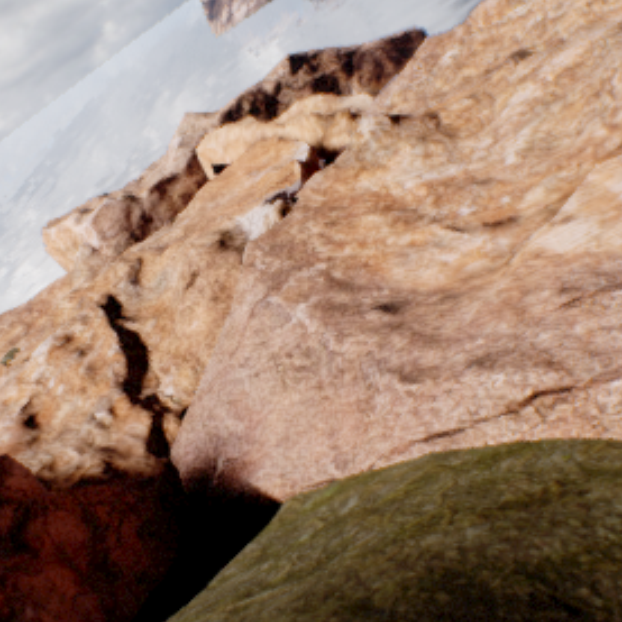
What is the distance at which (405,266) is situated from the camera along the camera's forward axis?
32.4m

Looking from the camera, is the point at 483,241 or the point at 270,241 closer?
the point at 483,241

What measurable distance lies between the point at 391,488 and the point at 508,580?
7.97 metres

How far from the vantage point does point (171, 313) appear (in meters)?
46.7

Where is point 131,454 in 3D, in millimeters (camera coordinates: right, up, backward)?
(-9030, -7152, -34699)

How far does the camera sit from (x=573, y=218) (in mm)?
27158

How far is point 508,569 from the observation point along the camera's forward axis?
569 inches

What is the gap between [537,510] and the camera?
55.5 feet

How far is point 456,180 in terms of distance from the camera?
37.6 m

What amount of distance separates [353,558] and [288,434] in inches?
490

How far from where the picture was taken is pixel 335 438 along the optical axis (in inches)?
1069

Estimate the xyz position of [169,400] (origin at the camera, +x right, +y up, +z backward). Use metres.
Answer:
(-8.05, -5.04, -39.33)

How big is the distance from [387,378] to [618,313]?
762 cm

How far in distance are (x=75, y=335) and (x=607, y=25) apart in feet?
121

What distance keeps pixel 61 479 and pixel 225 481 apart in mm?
8891

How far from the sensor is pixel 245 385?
1318 inches

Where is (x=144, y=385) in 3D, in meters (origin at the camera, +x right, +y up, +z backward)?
(-9.91, -4.38, -41.23)

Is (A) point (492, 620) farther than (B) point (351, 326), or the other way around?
(B) point (351, 326)

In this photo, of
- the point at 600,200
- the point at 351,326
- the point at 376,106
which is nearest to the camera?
the point at 600,200

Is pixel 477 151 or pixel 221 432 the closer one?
pixel 221 432

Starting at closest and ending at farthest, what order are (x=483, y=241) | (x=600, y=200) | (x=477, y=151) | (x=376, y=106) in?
(x=600, y=200) < (x=483, y=241) < (x=477, y=151) < (x=376, y=106)

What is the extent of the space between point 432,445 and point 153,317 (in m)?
28.8

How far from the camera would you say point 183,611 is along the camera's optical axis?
63.9ft
